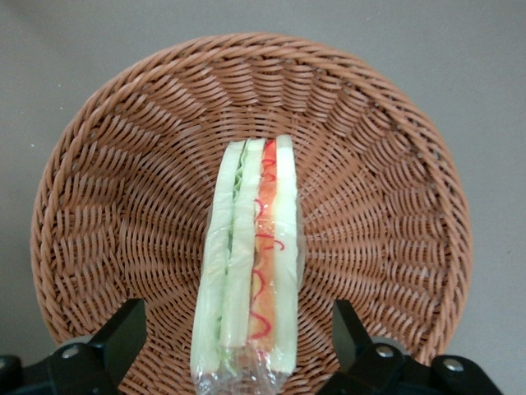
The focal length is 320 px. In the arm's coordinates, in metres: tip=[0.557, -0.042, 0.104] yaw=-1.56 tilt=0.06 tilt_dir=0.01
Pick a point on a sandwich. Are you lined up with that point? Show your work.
Sandwich: at (251, 262)
Spot straight below the gripper: (241, 303)
Gap right in the image: about 0.005 m
Gap up in the image: about 0.021 m
Image right, in the arm's axes = (cos(yaw), sin(yaw)) = (cos(-1.56), sin(-1.56)) = (0.011, -1.000)
Image up, in the arm's axes = (-sin(yaw), cos(yaw)) = (1.000, 0.011)
Move = gap right * image right + gap up * image up = 0.005 * (0.011, -1.000) + 0.021 * (1.000, 0.011) = (0.021, -0.005) m
New position = tip + move = (0.557, -0.042) + (0.021, -0.005) = (0.578, -0.047) m
Length of the move = sqrt(0.021^2 + (-0.005)^2) = 0.022 m
Lined up (within 0.02 m)? 0.022 >= 0.02, so no
